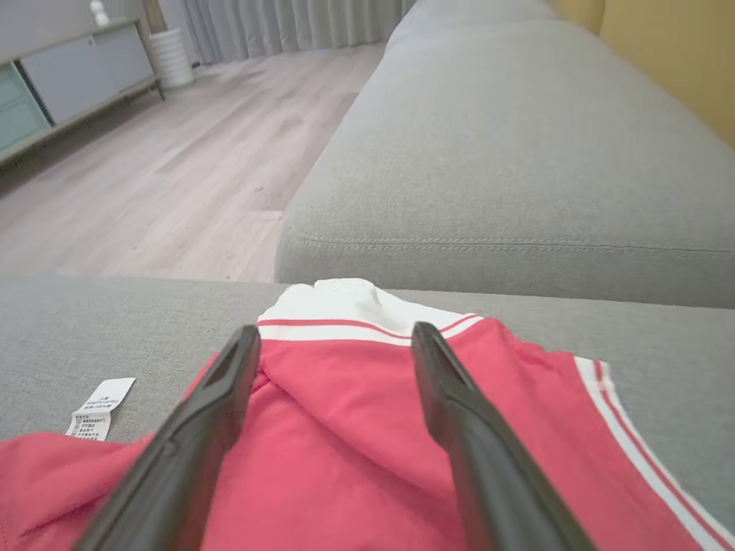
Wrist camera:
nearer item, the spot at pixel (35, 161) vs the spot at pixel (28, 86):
spot at pixel (28, 86)
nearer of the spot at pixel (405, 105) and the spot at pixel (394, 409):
spot at pixel (394, 409)
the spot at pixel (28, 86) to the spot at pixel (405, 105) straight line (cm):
204.1
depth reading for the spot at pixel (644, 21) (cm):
86.1
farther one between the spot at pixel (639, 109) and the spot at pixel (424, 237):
spot at pixel (639, 109)
